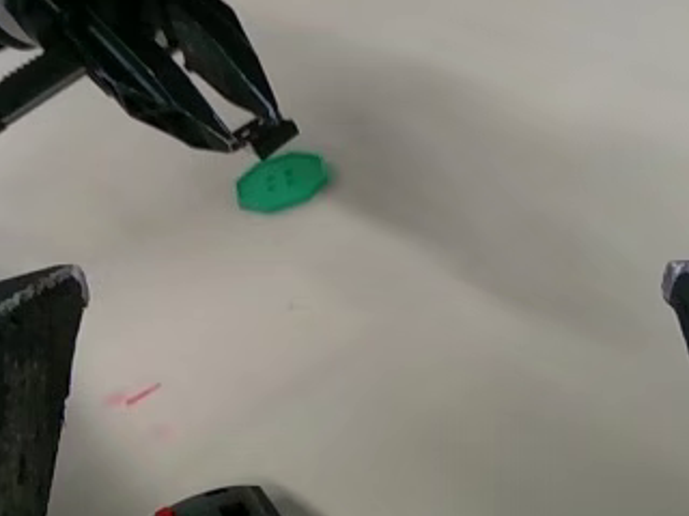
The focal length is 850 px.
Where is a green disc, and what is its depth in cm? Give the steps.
Position in the image: (283, 181)
Edges: (235, 197), (327, 166)
Span in the image = √((327 − 235)² + (197 − 166)²) = 97 px
Physical span ≈ 4.7 cm
Distance = focal length × physical span ÷ span in the image = 850 × 4.7 ÷ 97 = 41.2 cm
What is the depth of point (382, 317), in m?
0.320
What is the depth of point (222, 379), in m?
0.314
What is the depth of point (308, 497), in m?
0.260
